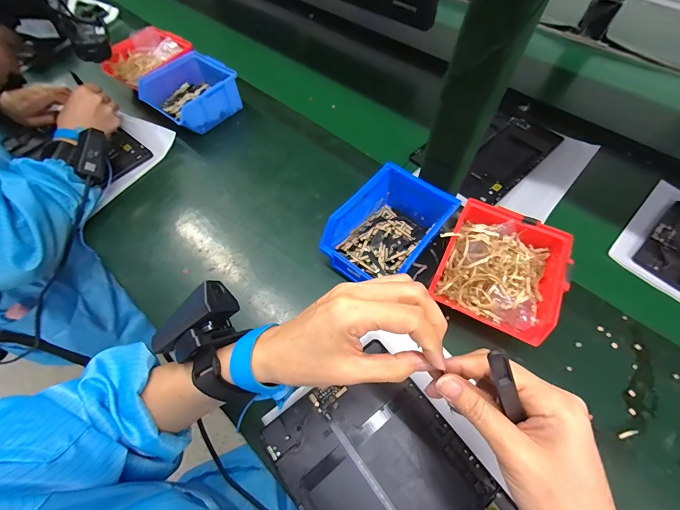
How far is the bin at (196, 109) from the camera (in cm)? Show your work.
Opposite edges: (160, 67), (232, 115)
Real size ≈ 15.5 cm
Size in pixels = √((232 − 160)² + (115 − 67)²) = 87 px
Focal length ≈ 310 px
Depth = focal length × real size / size in pixels = 310 × 15.5 / 87 = 55.2 cm
